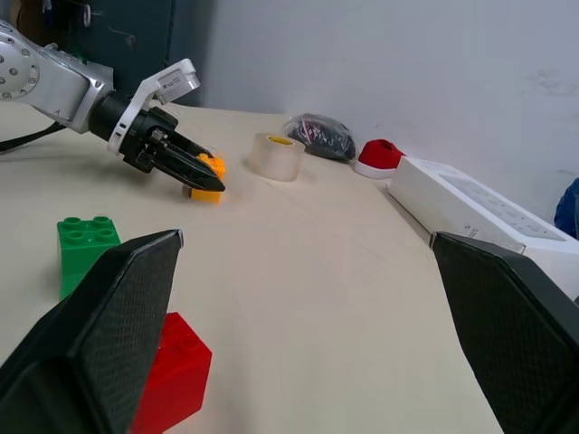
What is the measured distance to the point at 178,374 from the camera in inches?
5.70

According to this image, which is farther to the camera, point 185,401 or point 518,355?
point 185,401

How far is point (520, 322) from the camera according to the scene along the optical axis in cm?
6.5

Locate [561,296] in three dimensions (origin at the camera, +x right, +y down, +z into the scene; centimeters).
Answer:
(5.0, 1.5, 6.4)

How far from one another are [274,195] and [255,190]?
0.024 meters

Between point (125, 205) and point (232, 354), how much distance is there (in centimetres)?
18.9

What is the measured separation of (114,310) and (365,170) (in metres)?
0.615

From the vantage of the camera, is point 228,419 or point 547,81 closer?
point 228,419

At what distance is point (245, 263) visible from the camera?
0.289 metres

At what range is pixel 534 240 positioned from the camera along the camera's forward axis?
34.3 centimetres

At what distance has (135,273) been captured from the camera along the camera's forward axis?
0.236ft

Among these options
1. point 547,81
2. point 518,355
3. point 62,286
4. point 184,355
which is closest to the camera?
point 518,355

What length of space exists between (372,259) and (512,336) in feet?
0.930

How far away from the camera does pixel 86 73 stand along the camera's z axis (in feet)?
1.054

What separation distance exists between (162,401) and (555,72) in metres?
0.717

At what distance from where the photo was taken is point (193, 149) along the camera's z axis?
378mm

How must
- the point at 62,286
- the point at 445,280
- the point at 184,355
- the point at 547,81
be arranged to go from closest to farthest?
the point at 445,280 < the point at 184,355 < the point at 62,286 < the point at 547,81

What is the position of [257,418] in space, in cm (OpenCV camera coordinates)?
(-1.4, 9.8, 17.0)

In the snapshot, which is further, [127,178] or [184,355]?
[127,178]

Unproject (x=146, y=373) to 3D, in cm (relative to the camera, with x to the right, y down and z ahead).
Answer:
(-3.0, 3.4, 7.5)

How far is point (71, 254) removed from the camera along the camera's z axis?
0.656ft

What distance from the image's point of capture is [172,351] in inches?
5.93

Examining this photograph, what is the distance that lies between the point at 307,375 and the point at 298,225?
197mm
